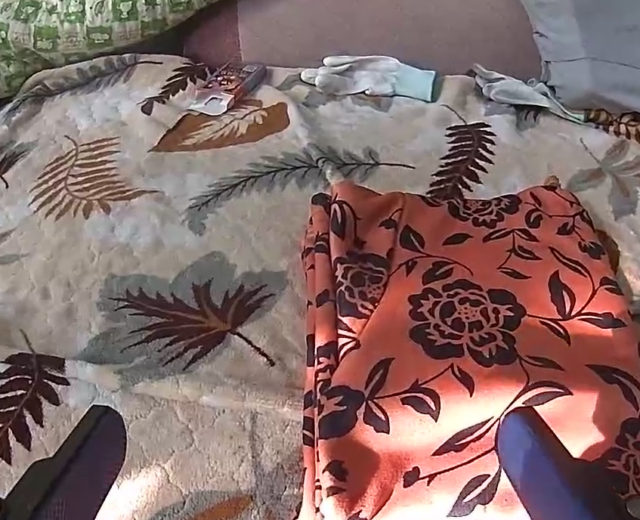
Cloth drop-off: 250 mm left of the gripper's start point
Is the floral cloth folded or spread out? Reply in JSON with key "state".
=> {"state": "folded"}
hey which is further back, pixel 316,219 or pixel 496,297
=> pixel 316,219
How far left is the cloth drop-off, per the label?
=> The label puts the cloth drop-off 250 mm left of the gripper's start point.
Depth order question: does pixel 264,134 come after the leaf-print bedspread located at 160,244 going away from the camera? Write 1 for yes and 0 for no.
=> 1
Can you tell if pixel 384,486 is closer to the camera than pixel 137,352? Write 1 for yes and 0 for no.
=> 1
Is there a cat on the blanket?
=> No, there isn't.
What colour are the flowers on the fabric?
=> The flowers on the fabric are black.
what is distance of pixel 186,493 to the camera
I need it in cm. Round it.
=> 24
